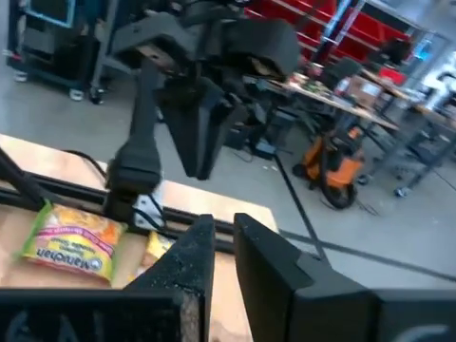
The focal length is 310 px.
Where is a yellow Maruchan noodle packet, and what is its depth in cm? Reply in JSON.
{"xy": [71, 242], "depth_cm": 46.4}
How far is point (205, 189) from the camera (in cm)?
227.6
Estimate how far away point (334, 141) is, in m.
2.77
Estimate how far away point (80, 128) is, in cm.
221.1
